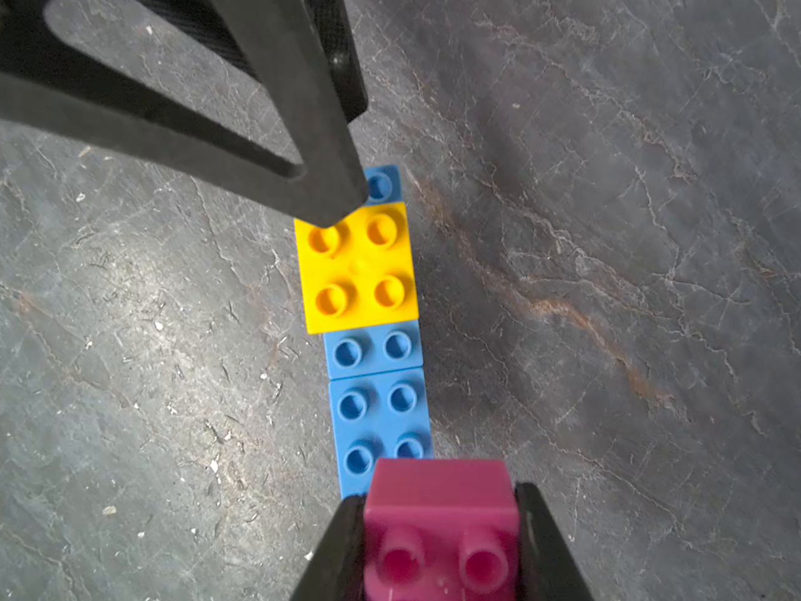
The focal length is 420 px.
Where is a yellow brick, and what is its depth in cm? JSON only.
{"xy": [354, 255], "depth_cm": 11.9}
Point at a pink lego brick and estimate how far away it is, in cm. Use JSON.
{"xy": [441, 508], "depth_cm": 8.7}
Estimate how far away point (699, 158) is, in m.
0.222
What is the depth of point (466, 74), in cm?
21.8
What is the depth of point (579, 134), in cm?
22.0
